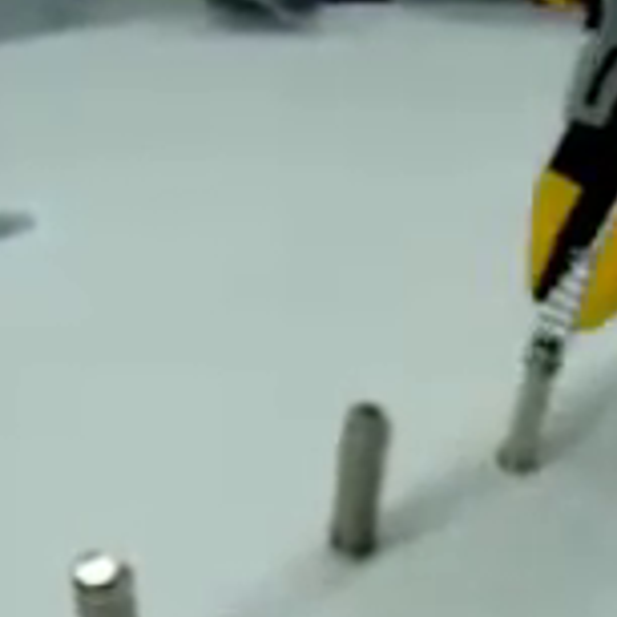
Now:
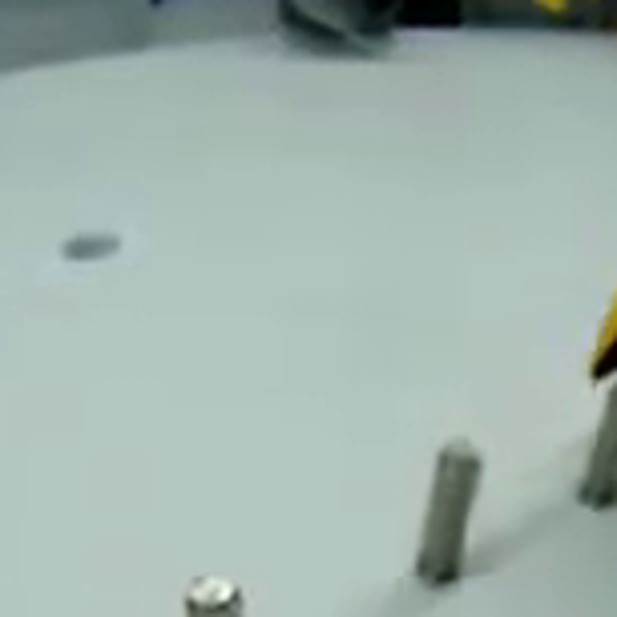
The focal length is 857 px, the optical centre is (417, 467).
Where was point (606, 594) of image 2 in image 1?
[530, 563]
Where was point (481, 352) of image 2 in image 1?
[400, 319]
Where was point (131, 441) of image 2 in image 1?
[36, 420]
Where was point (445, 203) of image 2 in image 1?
[366, 172]
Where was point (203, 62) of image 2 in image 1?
[123, 40]
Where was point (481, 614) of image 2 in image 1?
[397, 587]
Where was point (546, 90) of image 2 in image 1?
[474, 60]
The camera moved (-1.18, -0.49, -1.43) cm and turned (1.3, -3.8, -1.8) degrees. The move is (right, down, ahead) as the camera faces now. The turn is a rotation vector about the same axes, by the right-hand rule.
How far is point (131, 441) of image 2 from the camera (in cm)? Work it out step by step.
Same point in image 1: (36, 420)
Lens distortion: too large to triangulate
Estimated depth ~ 35.2 cm
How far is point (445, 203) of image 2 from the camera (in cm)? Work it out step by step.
Same point in image 1: (366, 172)
Lens distortion: too large to triangulate
Estimated depth ~ 61.2 cm
